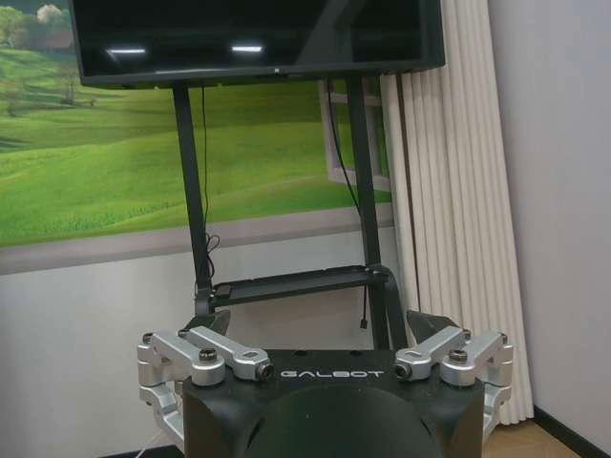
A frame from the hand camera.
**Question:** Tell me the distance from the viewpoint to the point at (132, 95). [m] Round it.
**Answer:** 1.15 meters.

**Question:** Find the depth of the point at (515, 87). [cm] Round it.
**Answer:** 114 centimeters.

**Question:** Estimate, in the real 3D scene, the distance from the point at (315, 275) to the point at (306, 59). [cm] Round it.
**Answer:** 61 centimeters.

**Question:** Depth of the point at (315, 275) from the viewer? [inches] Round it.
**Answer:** 45 inches.

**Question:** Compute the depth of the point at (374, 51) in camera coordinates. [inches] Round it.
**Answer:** 40 inches.

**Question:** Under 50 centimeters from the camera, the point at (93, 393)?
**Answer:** No.

